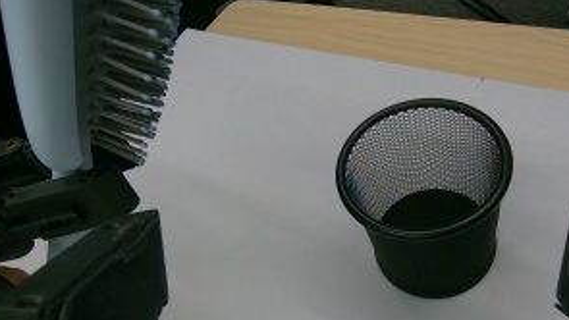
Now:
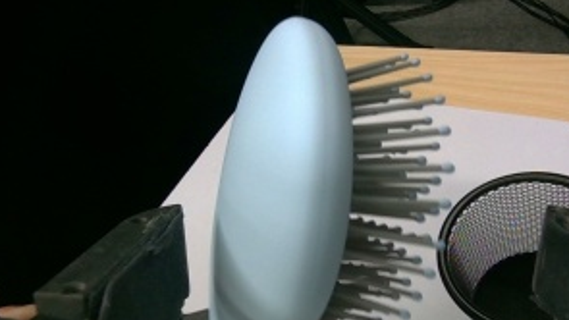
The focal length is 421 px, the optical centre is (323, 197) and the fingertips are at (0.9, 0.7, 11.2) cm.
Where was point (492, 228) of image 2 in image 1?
[395, 157]
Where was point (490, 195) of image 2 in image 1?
[391, 120]
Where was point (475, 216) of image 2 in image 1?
[376, 141]
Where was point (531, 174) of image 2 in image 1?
[432, 100]
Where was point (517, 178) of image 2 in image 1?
[419, 103]
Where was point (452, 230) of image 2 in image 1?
[352, 151]
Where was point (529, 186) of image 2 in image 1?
[429, 111]
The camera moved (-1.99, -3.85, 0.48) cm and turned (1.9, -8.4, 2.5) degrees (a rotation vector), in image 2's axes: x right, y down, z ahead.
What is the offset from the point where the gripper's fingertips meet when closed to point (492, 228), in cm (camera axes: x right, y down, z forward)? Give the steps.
Same point in image 1: (395, 157)
Lens distortion: small
Corrected for the turn = (395, 157) rotated by (-1.9, 8.4, -2.5) degrees = (459, 165)
Disparity in y = 165 − 228 = -63 px
Pixels from centre = 165 − 197 = -32 px
Depth = (focal length × move down − pixels from centre × move ahead) / disparity = (421 × (-3.85) − (-32) × 0.48) / (-63) = (-1620.85 − (-15.36)) / (-63) = -1605.49 / (-63) = 25.5 cm
Right of the camera = (x − centre x) × depth / focal length = (492 − 323) × 25.5 / 421 = 10.2 cm
Down from the camera = (y − centre y) × depth / focal length = (228 − 197) × 25.5 / 421 = 1.9 cm
From the fingertips = (right, down, depth) − fingertips = (10.2, 1.9, 25.5) − (0.9, 0.7, 11.2) = (9.3, 1.2, 14.3) cm
Would closing now pinch that exact spot? no
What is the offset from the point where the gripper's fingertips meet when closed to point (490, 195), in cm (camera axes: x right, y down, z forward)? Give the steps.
Same point in image 1: (391, 120)
Lens distortion: small
Corrected for the turn = (391, 120) rotated by (-1.9, 8.4, -2.5) degrees = (452, 128)
Disparity in y = 128 − 195 = -67 px
Pixels from centre = 128 − 197 = -69 px
Depth = (focal length × move down − pixels from centre × move ahead) / disparity = (421 × (-3.85) − (-69) × 0.48) / (-67) = (-1620.85 − (-33.12)) / (-67) = -1587.73 / (-67) = 23.7 cm
Right of the camera = (x − centre x) × depth / focal length = (490 − 323) × 23.7 / 421 = 9.4 cm
Down from the camera = (y − centre y) × depth / focal length = (195 − 197) × 23.7 / 421 = -0.1 cm
From the fingertips = (right, down, depth) − fingertips = (9.4, -0.1, 23.7) − (0.9, 0.7, 11.2) = (8.5, -0.8, 12.5) cm
Would closing now pinch that exact spot? no
